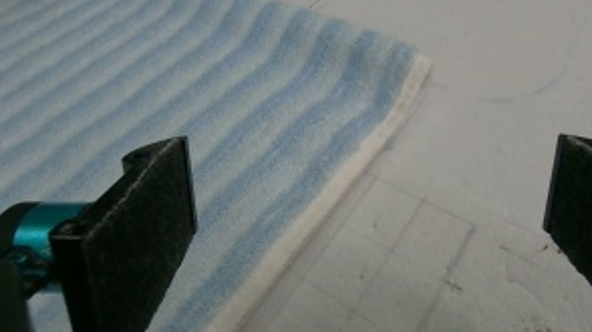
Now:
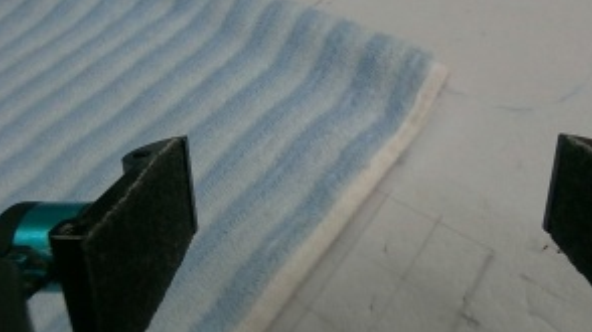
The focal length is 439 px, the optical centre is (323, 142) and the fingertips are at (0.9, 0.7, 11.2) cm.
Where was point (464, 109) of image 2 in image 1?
[447, 100]
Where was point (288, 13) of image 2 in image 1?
[283, 13]
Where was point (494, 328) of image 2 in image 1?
[475, 293]
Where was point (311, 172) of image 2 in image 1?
[305, 154]
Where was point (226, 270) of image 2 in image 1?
[226, 241]
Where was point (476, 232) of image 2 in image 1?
[459, 209]
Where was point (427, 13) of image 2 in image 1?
[413, 13]
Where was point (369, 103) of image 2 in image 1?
[359, 93]
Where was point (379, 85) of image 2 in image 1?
[368, 77]
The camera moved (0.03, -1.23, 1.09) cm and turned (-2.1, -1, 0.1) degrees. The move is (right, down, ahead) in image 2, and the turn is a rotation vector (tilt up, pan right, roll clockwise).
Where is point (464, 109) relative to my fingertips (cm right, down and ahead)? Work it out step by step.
In image 1: (447, 100)
Lens distortion: small
With the camera's turn undone = (447, 100) rotated by (2.1, 1, -0.1) degrees = (456, 83)
Disparity in y = 83 − 109 = -26 px
Pixels from centre = 83 − 142 = -59 px
Depth = (focal length × move down − pixels from centre × move ahead) / disparity = (439 × (-1.23) − (-59) × 1.09) / (-26) = (-539.97 − (-64.31)) / (-26) = -475.66 / (-26) = 18.3 cm
Right of the camera = (x − centre x) × depth / focal length = (464 − 323) × 18.3 / 439 = 5.9 cm
Down from the camera = (y − centre y) × depth / focal length = (109 − 142) × 18.3 / 439 = -1.4 cm
From the fingertips = (right, down, depth) − fingertips = (5.9, -1.4, 18.3) − (0.9, 0.7, 11.2) = (5.0, -2.1, 7.1) cm
Between the fingers? no
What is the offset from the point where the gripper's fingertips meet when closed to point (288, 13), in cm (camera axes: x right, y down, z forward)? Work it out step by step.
In image 1: (283, 13)
Lens distortion: small
With the camera's turn undone = (283, 13) rotated by (2.1, 1, -0.1) degrees = (290, -4)
Disparity in y = -4 − 13 = -17 px
Pixels from centre = -4 − 142 = -146 px
Depth = (focal length × move down − pixels from centre × move ahead) / disparity = (439 × (-1.23) − (-146) × 1.09) / (-17) = (-539.97 − (-159.14)) / (-17) = -380.83 / (-17) = 22.4 cm
Right of the camera = (x − centre x) × depth / focal length = (288 − 323) × 22.4 / 439 = -1.8 cm
Down from the camera = (y − centre y) × depth / focal length = (13 − 142) × 22.4 / 439 = -6.6 cm
From the fingertips = (right, down, depth) − fingertips = (-1.8, -6.6, 22.4) − (0.9, 0.7, 11.2) = (-2.7, -7.3, 11.2) cm
Between the fingers? no
